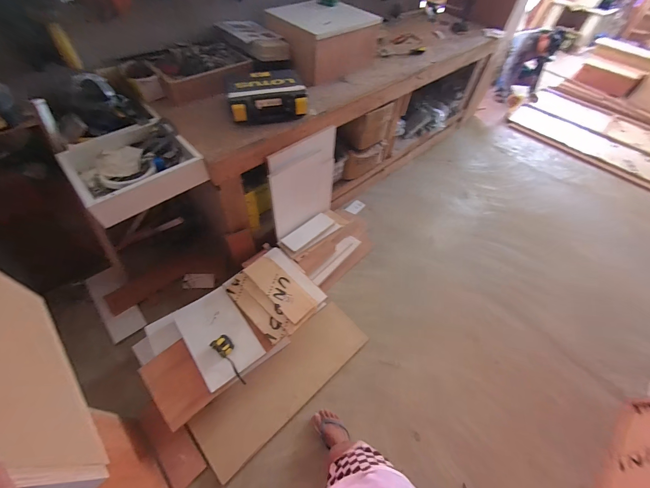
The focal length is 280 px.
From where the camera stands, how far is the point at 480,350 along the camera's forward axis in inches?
65.23

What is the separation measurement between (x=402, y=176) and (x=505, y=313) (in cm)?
130.6

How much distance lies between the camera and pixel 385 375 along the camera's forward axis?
1.418m

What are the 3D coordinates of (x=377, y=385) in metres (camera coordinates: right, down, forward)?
(0.260, 0.703, 1.403)

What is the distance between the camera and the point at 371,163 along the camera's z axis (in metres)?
1.925

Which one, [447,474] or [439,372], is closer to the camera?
[447,474]

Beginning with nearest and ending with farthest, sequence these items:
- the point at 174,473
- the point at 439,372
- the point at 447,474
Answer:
the point at 174,473 < the point at 447,474 < the point at 439,372

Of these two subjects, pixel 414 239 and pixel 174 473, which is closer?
pixel 174 473

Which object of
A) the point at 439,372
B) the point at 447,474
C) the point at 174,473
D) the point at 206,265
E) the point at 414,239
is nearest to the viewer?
the point at 174,473

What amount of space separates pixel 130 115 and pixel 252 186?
575 mm

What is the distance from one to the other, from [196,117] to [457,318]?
1.849m

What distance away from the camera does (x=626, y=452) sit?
1.240 metres

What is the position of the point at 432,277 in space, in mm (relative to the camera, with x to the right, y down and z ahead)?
(721, 222, 1896)

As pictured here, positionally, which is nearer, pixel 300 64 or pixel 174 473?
pixel 174 473

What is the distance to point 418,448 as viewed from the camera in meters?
1.295

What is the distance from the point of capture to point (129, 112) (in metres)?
1.170

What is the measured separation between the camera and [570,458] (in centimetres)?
130.5

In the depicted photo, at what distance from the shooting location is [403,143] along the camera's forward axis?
2313 millimetres

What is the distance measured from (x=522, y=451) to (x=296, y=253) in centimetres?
146.2

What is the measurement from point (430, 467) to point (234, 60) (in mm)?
2135

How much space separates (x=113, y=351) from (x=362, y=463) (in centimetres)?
146.3

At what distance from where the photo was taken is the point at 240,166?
118.8 cm

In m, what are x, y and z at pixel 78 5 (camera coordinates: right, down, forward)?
(-0.918, -0.886, 1.043)
